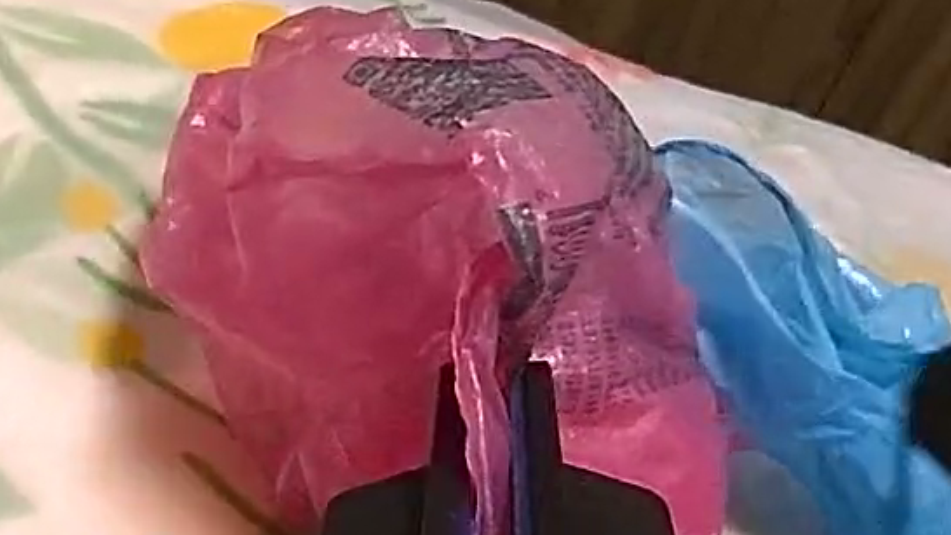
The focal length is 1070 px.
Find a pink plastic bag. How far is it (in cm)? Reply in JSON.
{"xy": [387, 197], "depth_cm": 13.2}
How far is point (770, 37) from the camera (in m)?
0.80
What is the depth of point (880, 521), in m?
0.17
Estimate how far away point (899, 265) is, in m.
0.35
